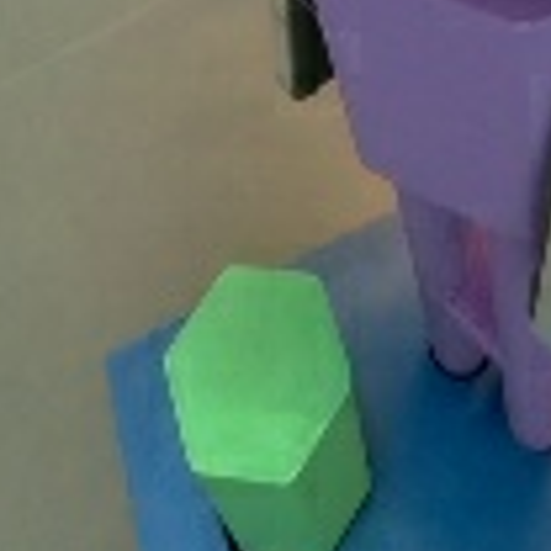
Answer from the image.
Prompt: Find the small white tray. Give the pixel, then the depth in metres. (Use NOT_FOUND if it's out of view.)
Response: NOT_FOUND

Prompt: Estimate the distance from the camera to the green hexagonal peg at (x=262, y=410). (Use NOT_FOUND if it's out of view.)
Response: Approximately 0.176 m

